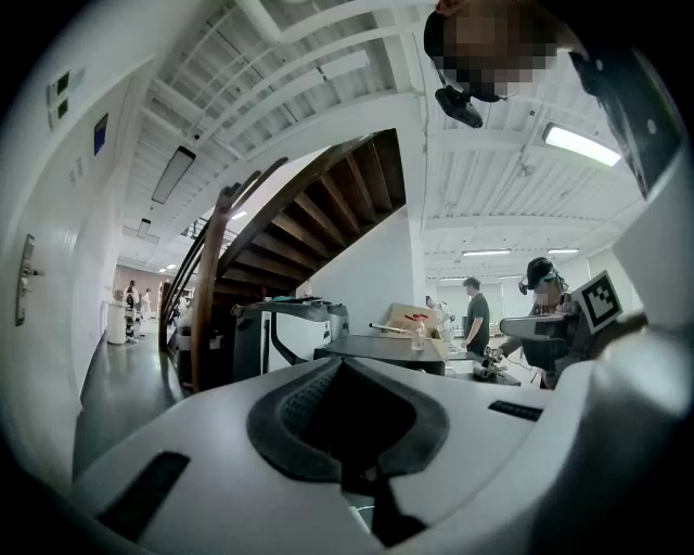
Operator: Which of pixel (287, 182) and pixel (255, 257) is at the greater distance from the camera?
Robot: pixel (255, 257)
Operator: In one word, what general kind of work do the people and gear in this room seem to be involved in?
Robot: Robotics
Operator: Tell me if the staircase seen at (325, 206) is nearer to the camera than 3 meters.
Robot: yes
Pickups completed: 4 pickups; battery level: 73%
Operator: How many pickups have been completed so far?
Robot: 4 pickups
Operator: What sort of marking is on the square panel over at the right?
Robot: It has a blocky black-and-white pattern, like a printed tracking marker.
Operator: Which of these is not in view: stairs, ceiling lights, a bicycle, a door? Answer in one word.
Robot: Bicycle
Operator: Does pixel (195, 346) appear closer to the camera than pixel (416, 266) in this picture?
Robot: yes
